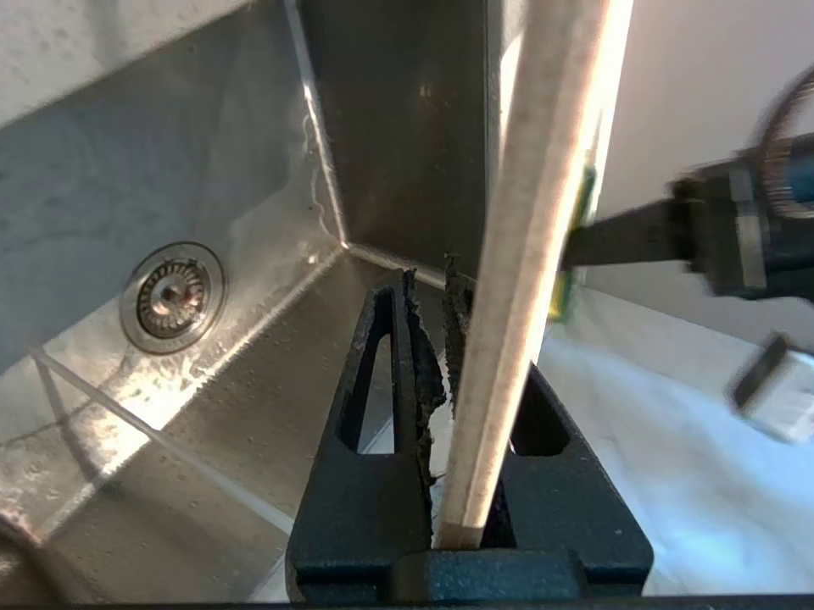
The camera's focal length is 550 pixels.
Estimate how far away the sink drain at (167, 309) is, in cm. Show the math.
True size ≈ 11.4 cm
Edges: (147, 351), (200, 245)
Size in pixels = √((200 - 147)² + (351 - 245)²) = 119 px
Distance = focal length × true size / size in pixels = 550 × 11.4 / 119 = 52.7 cm
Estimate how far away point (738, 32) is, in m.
0.497
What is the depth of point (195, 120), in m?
0.479
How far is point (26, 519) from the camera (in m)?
0.472
